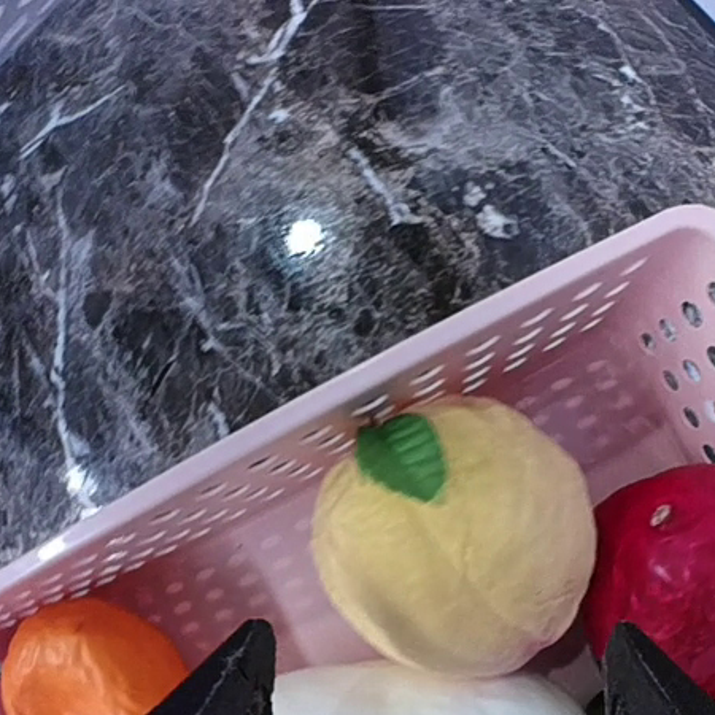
**Question:** Would driving the gripper straight ahead miss the yellow fruit located at (453,534) by a margin greater than 20 mm?
**Answer:** No

**Question:** in this photo, which way does the basket located at (644,328) have to slide to end up at the yellow fruit located at (453,534): right or left?
**Answer:** Left

**Question:** The basket located at (644,328) remains still. In the picture, must the yellow fruit located at (453,534) travel down or up to get to it?
**Answer:** Up

**Question:** depth check: moving the yellow fruit located at (453,534) to the basket located at (644,328), does it go closer to the camera or farther from it?
**Answer:** Farther

